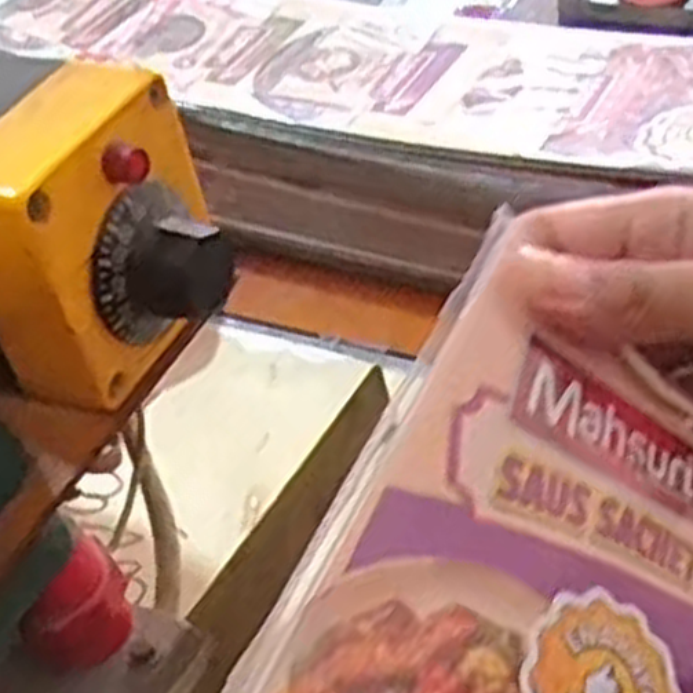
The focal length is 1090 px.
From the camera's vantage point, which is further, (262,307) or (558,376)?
(262,307)

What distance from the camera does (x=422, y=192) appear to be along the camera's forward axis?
597mm

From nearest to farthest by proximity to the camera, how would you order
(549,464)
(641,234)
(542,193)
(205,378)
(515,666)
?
(515,666), (549,464), (641,234), (542,193), (205,378)

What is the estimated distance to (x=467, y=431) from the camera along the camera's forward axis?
0.283 metres

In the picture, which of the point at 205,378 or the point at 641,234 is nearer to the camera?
the point at 641,234

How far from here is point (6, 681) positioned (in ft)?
1.113

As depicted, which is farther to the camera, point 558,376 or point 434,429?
point 558,376

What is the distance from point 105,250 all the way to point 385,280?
34.3 cm

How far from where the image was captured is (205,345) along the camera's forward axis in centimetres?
64.7

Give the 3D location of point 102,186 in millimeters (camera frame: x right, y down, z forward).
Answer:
(-66, -43, 309)

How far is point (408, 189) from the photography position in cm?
60.3

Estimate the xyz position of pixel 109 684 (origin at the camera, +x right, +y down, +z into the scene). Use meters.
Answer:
(-0.075, 0.108, 0.350)

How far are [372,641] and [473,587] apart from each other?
32 mm

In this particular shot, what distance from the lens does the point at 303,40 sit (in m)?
0.674

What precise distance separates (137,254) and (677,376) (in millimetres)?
167

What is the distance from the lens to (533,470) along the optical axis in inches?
11.41

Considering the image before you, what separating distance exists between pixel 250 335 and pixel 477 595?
39.0 cm

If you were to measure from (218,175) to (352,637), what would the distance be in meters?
0.466

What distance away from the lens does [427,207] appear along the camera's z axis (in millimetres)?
600

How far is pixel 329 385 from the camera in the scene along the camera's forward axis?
583 mm

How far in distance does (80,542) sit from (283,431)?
0.238 metres

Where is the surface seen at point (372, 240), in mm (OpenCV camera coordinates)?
(15, -61, 634)

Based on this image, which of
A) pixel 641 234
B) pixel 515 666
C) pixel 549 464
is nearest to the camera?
pixel 515 666
